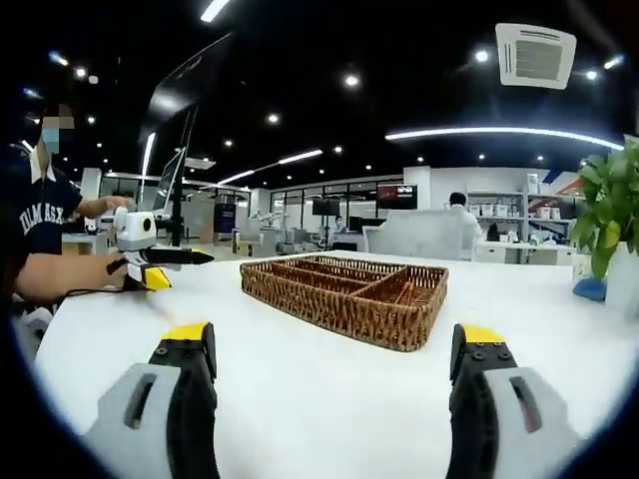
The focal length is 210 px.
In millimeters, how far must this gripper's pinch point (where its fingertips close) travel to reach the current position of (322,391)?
99

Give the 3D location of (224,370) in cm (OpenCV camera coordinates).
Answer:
(-10.9, 14.2, 16.3)

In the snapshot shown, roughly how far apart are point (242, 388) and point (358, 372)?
0.119 metres

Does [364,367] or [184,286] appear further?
[184,286]

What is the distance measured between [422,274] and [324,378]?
31.2 centimetres

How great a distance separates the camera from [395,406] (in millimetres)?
134

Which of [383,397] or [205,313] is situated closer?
[383,397]

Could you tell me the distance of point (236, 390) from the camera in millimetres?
143

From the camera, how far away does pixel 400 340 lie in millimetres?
197

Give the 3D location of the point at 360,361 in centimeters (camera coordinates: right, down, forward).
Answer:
(3.3, 13.9, 19.6)

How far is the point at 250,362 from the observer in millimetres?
184

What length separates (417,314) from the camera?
0.191 meters

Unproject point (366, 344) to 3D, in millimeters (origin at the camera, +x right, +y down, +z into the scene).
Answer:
(44, 134, 224)

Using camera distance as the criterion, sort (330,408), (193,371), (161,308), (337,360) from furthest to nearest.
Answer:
(161,308), (337,360), (330,408), (193,371)

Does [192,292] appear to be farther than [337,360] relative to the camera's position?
Yes

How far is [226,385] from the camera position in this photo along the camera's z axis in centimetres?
14.5

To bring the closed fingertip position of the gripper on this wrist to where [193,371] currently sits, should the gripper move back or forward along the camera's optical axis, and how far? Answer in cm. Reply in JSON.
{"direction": "back", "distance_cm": 7.2}

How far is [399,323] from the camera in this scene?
0.197 m

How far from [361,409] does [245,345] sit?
0.148 m

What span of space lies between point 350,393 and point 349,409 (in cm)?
2.0

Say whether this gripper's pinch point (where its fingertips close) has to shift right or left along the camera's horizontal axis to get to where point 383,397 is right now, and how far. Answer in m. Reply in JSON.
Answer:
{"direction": "right", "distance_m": 0.039}

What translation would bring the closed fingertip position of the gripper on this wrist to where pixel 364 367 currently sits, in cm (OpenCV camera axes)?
(2.5, 8.7, 5.9)

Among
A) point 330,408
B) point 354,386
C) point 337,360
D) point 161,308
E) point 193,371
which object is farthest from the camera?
point 161,308

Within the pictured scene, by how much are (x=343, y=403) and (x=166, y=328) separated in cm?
23.6

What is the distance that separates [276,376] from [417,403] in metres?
0.141

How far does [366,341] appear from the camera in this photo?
8.67 inches

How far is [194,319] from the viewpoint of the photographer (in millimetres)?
230
